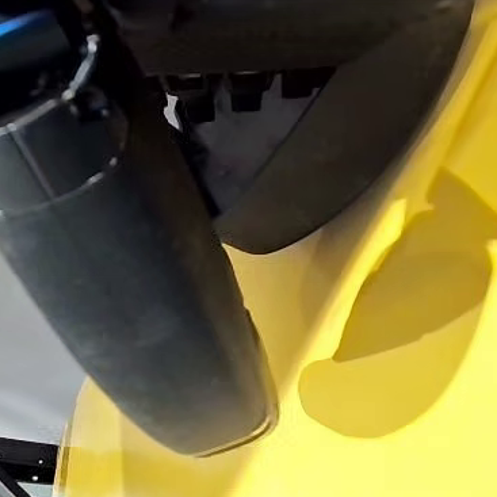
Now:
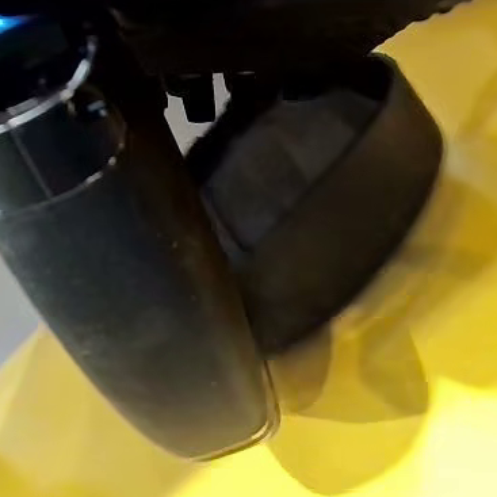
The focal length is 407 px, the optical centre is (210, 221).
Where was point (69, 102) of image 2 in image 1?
on the gripper
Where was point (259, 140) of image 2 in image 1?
moved
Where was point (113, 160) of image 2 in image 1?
on the gripper
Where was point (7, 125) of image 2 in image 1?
on the gripper
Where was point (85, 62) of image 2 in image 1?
on the gripper
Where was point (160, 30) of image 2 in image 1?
on the gripper
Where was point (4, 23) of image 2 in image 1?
on the gripper
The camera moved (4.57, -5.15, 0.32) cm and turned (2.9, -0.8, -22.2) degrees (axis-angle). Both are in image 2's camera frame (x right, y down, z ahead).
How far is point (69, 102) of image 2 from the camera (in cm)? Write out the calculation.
In image 1: it moves with the camera, so can't triangulate
Estimated depth ≈ 5.0 cm
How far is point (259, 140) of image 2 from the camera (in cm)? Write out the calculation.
In image 1: it moved, so can't triangulate
Estimated depth ≈ 10.9 cm
